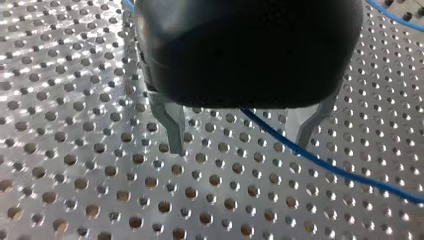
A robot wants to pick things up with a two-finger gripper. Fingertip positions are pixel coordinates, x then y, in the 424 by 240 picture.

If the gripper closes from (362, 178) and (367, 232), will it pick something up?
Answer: No

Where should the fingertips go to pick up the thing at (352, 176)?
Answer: [[258, 195], [332, 144]]

